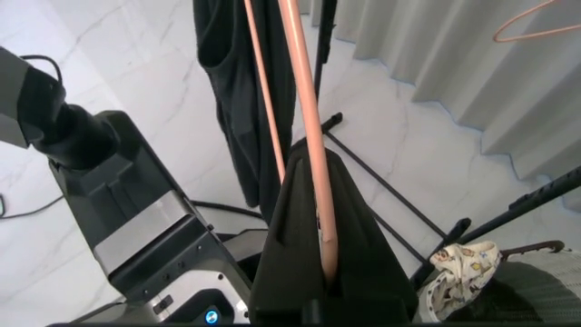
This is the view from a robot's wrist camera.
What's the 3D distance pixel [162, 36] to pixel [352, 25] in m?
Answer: 1.12
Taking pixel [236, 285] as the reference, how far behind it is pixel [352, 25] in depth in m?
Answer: 1.25
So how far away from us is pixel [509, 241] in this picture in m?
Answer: 1.16
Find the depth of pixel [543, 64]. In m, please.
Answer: 1.04
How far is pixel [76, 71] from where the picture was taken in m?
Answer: 1.63
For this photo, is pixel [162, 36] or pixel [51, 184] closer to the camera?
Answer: pixel [51, 184]
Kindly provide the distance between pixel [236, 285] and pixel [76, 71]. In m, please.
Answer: 1.79
